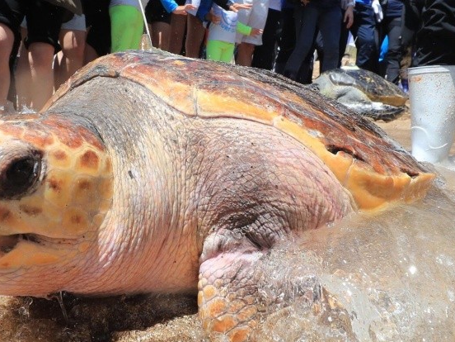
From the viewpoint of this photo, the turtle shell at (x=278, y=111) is 118.5 centimetres away.
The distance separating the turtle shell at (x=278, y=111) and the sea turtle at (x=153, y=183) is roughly 25.0 centimetres.
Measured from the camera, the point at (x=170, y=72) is 121.6 centimetres away.
